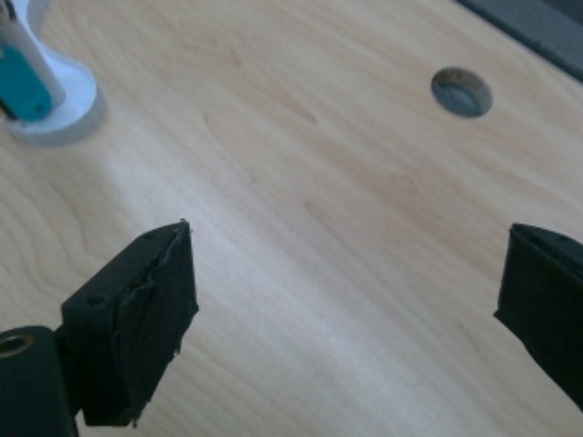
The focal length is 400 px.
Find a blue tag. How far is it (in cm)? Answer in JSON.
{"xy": [11, 77], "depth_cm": 19.9}
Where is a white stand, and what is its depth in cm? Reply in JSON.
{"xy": [73, 121], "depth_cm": 23.3}
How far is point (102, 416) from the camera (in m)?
0.066
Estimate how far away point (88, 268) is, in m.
0.215
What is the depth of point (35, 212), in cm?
22.2
